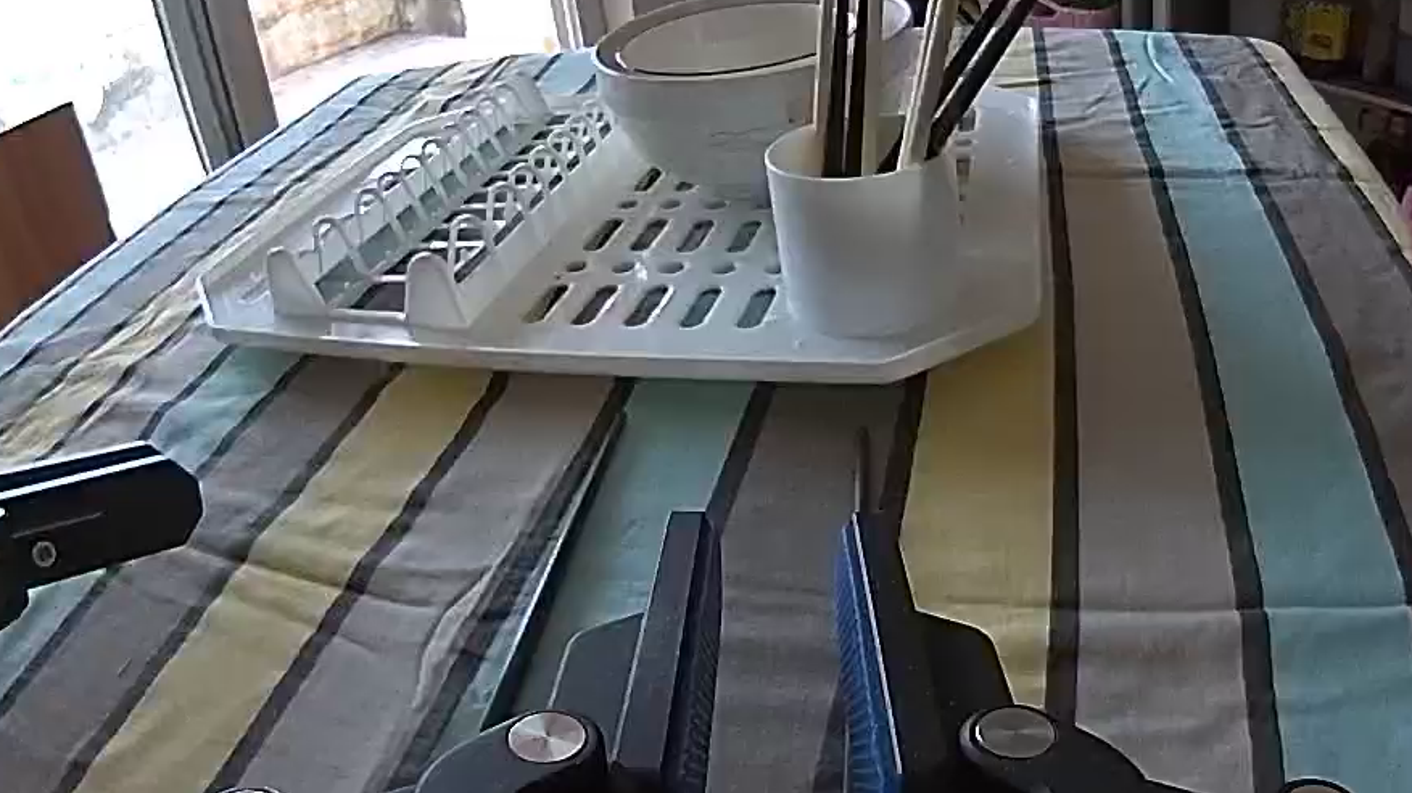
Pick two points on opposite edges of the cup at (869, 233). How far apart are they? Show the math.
Physical span ≈ 6.3 cm
Endpoints: (776, 233), (958, 233)
Apparent span = 958 - 776 = 182 px
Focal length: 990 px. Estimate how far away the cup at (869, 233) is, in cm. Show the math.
Distance from the camera = focal length × physical span / apparent span = 990 × 6.3 / 182 = 34.3 cm
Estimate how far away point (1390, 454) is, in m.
0.27
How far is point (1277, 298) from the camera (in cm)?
35.8
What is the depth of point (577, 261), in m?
0.44
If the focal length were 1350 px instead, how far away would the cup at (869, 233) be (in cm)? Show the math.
Distance from the camera = focal length × physical span / apparent span = 1350 × 6.3 / 182 = 46.7 cm
